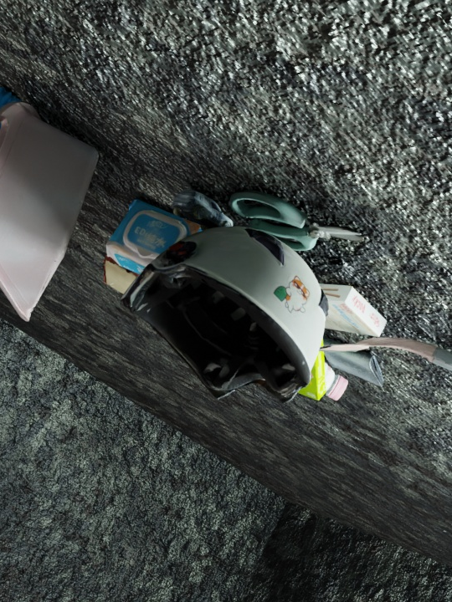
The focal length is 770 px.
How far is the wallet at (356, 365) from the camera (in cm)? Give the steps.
Opposite edges: (323, 348), (381, 370)
True size parallel to the image plane ≈ 9.9 cm
Size in pixels = √((381 - 323)² + (370 - 348)²) = 62 px
Depth = focal length × true size / size in pixels = 770 × 9.9 / 62 = 123.0 cm
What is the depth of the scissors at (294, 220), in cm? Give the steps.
Opposite edges: (244, 191), (360, 242)
True size parallel to the image plane ≈ 14.1 cm
Size in pixels = √((360 - 244)² + (242 - 191)²) = 127 px
Depth = focal length × true size / size in pixels = 770 × 14.1 / 127 = 85.5 cm
